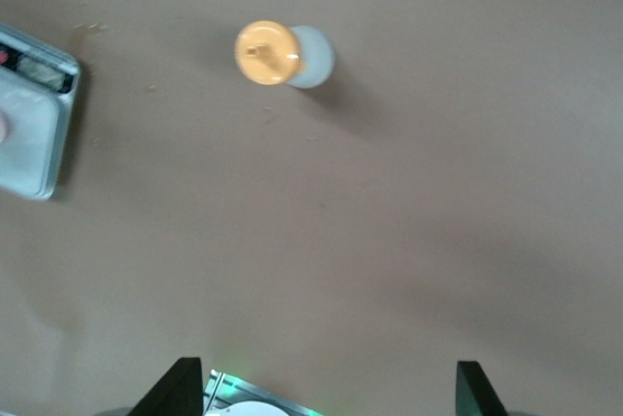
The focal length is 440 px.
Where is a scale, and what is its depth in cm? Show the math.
Position in the image: (38, 74)
Edge pixels: (40, 42), (40, 199)
Apparent span = 199 − 42 = 157 px
Real span ≈ 19.9 cm
Depth = focal length × real span / apparent span = 440 × 19.9 / 157 = 55.8 cm
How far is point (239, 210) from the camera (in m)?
0.59
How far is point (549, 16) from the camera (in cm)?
48.8
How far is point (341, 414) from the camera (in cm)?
69.0
